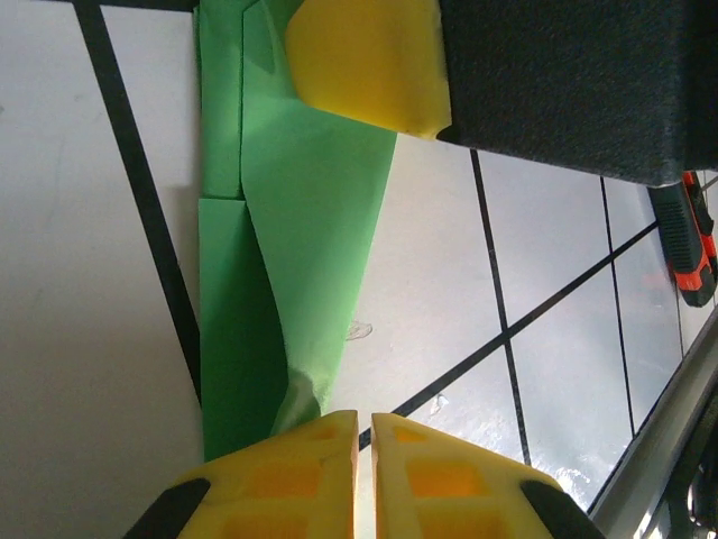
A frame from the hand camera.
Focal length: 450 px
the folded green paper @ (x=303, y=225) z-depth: 3.6 inches
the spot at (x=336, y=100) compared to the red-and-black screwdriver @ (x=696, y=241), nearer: the spot at (x=336, y=100)
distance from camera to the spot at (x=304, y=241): 3.6 inches
